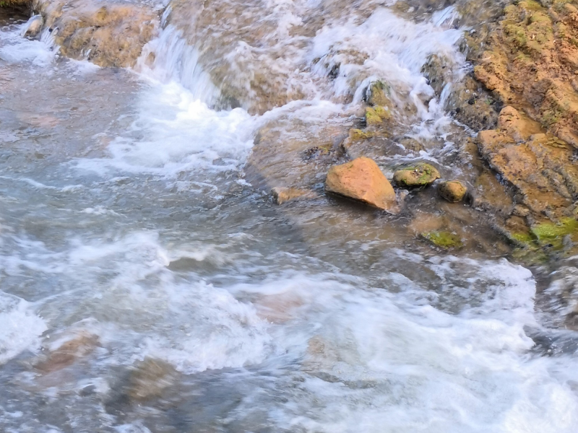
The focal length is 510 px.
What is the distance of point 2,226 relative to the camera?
4419 mm

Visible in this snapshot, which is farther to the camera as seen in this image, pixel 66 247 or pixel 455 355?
pixel 66 247

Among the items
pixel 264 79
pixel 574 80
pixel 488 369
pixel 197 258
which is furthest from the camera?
pixel 264 79

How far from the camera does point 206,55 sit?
7540 mm

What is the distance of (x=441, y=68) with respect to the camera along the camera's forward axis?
246 inches

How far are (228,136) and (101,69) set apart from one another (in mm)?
3105

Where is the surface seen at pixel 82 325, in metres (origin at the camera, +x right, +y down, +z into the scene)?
(-1.42, 0.75, 3.48)

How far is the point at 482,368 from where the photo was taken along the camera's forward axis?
3.36 metres

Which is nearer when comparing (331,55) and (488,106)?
(488,106)

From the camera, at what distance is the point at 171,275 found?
4.11 meters

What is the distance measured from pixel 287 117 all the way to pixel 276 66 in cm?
111

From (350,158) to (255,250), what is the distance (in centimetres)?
165

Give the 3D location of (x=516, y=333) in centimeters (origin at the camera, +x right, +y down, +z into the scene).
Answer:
(160, 83, 363)

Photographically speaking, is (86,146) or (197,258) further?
(86,146)

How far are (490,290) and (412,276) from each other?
23.3 inches

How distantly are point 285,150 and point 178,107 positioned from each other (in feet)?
7.30

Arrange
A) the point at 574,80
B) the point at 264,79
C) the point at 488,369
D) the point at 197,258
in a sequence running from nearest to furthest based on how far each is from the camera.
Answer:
the point at 488,369
the point at 197,258
the point at 574,80
the point at 264,79

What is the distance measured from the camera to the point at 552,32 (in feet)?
18.8

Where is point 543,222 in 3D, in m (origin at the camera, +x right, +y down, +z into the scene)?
(2.23, 0.05, 4.52)

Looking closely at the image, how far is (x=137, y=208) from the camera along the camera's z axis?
195 inches

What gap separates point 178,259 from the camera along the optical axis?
4.27 meters

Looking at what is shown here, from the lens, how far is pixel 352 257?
171 inches

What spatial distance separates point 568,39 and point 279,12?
4312mm
